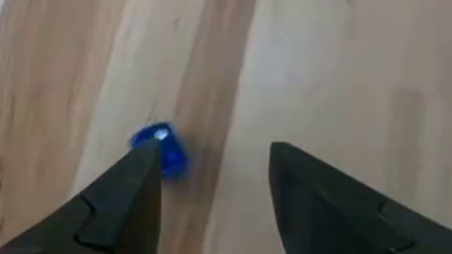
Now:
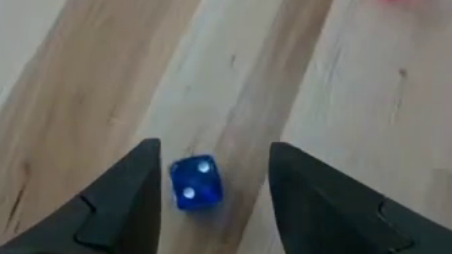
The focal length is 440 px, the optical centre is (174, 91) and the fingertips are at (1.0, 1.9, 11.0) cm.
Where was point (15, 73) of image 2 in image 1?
out of view
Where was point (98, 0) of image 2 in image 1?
out of view
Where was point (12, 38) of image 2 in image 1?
out of view
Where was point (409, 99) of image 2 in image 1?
[359, 24]
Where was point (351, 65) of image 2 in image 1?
[296, 0]
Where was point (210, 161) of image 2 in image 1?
[169, 127]
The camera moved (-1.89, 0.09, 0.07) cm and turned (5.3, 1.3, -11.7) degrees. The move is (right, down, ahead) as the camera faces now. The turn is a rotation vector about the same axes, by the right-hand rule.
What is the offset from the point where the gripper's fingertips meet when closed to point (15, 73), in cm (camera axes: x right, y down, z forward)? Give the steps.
Same point in image 1: out of view, so can't triangulate
Depth ≈ 15.1 cm
Right of the camera = (x - centre x) * depth / focal length = (15 - 174) * 15.1 / 440 = -5.5 cm
Down from the camera = (y - centre y) * depth / focal length = (73 - 91) * 15.1 / 440 = -0.6 cm
From the fingertips = (right, down, depth) - fingertips = (-5.5, -0.6, 15.1) - (1.0, 1.9, 11.0) = (-6.5, -2.5, 4.1) cm
Between the fingers? no
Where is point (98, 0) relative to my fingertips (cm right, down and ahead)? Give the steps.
Same point in image 1: out of view, so can't triangulate
Depth ≈ 16.1 cm
Right of the camera = (x - centre x) * depth / focal length = (98 - 174) * 16.1 / 440 = -2.8 cm
Down from the camera = (y - centre y) * depth / focal length = (0 - 91) * 16.1 / 440 = -3.3 cm
From the fingertips = (right, down, depth) - fingertips = (-2.8, -3.3, 16.1) - (1.0, 1.9, 11.0) = (-3.8, -5.2, 5.1) cm
Between the fingers? no
